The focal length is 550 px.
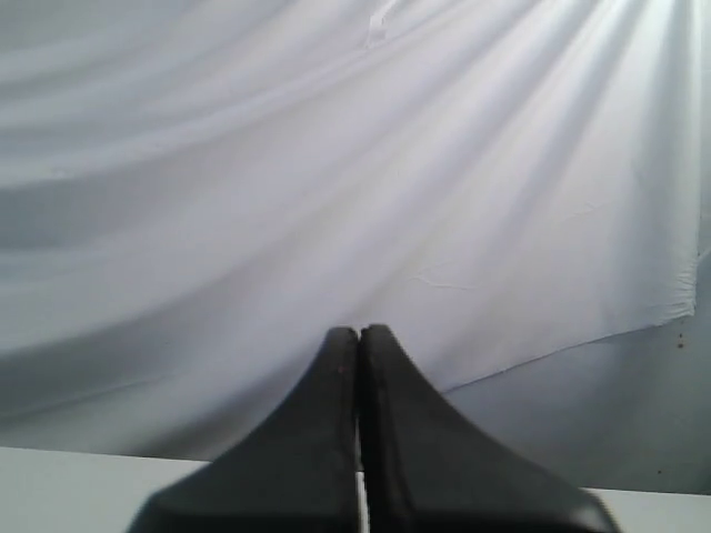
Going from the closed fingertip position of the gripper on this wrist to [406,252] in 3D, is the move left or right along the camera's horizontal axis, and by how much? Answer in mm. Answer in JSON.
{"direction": "right", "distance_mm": 95}

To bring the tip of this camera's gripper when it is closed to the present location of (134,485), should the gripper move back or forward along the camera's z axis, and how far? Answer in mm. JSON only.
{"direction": "forward", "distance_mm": 553}

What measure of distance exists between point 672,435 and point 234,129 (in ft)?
3.305

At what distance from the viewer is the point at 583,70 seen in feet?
3.288

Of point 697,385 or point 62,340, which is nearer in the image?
point 62,340

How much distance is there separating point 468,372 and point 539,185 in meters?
0.370

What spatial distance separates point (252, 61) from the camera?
98.0 centimetres

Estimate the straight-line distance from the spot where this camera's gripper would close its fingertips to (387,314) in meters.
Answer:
0.896

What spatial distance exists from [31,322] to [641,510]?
991 millimetres

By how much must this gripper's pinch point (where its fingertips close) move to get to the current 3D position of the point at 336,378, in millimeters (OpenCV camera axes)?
(-5, -9, -27)

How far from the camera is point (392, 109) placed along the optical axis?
39.06 inches

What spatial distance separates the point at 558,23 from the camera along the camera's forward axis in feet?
3.247

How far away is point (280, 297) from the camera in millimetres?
994

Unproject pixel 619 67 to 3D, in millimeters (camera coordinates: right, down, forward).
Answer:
(481, -316, 1000)

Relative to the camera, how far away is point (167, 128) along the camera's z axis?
985mm

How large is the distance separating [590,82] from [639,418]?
63.8cm

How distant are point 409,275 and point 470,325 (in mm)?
148

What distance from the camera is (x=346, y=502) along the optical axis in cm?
5.5

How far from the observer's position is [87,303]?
972mm

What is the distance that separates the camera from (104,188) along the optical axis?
98.8 cm

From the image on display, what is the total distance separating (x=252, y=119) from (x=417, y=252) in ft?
1.263

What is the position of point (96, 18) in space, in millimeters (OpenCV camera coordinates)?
(-457, -397, 981)

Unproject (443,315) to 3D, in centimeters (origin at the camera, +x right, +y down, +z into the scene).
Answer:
(16.8, 13.8, 101.5)
